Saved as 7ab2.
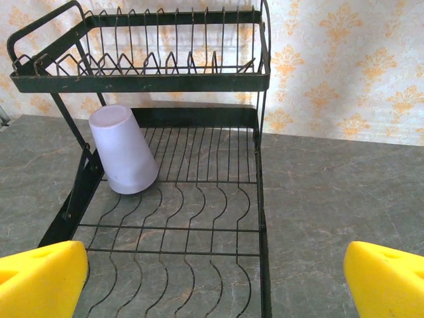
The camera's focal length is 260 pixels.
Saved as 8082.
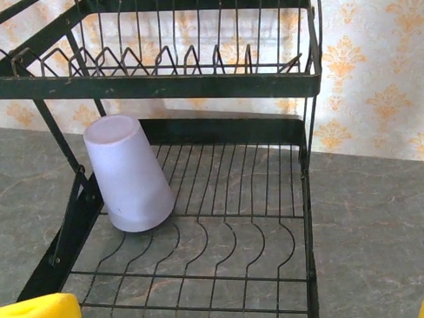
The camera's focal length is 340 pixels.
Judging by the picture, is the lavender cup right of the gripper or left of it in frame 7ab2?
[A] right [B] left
B

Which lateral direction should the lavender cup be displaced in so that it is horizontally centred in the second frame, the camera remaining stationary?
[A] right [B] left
A

